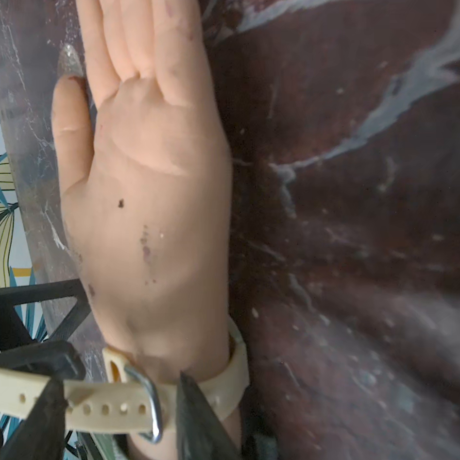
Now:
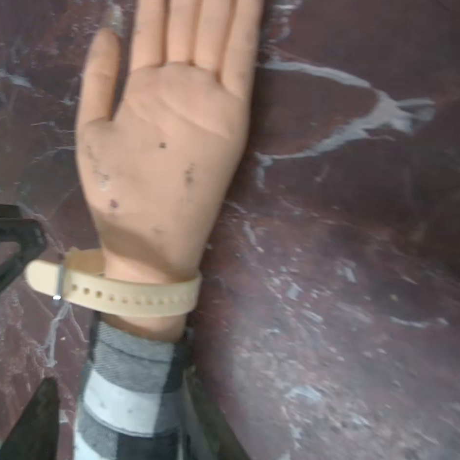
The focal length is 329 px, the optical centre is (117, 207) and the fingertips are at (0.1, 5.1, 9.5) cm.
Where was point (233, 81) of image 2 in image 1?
[167, 84]
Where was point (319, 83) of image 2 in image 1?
[329, 16]
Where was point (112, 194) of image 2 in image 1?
[88, 279]
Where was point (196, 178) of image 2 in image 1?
[153, 246]
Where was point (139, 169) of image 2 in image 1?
[103, 243]
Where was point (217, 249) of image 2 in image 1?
[267, 318]
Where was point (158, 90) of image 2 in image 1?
[109, 129]
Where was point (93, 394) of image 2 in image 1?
out of view
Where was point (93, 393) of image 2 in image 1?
out of view
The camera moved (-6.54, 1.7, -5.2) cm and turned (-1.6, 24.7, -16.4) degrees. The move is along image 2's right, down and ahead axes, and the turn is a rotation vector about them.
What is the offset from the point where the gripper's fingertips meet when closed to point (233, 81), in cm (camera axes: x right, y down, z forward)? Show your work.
Match in image 1: (167, 84)
Lens distortion: small
Without the rotation = (167, 84) rotated by (1.6, -24.7, 16.4) degrees = (60, 72)
Shift in x = 60 - 233 = -173 px
Pixels from centre = 60 - 117 = -57 px
Depth = (focal length * move right - pixels from centre * move ahead) / shift = (329 * (-6.54) - (-57) * (-5.2)) / (-173) = (-2151.66 - 296.4) / (-173) = -2448.06 / (-173) = 14.2 cm
Right of the camera: about 5.0 cm
Down from the camera: about -5.1 cm
Offset = (right, down, depth) - fingertips = (5.0, -5.1, 14.2) - (0.1, 5.1, 9.5) = (4.9, -10.2, 4.7) cm
Between the fingers? no
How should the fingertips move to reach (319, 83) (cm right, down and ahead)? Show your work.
Match in image 1: (329, 16)
Lens distortion: small
Without the rotation = (329, 16) rotated by (1.6, -24.7, 16.4) degrees = (203, 77)
Shift in x = 203 - 319 = -116 px
Pixels from centre = 203 - 117 = 86 px
Depth = (focal length * move right - pixels from centre * move ahead) / shift = (329 * (-6.54) - 86 * (-5.2)) / (-116) = (-2151.66 - (-447.2)) / (-116) = -1704.46 / (-116) = 14.7 cm
Right of the camera: about 9.1 cm
Down from the camera: about -5.2 cm
Offset = (right, down, depth) - fingertips = (9.1, -5.2, 14.7) - (0.1, 5.1, 9.5) = (9.0, -10.3, 5.2) cm
Between the fingers? no
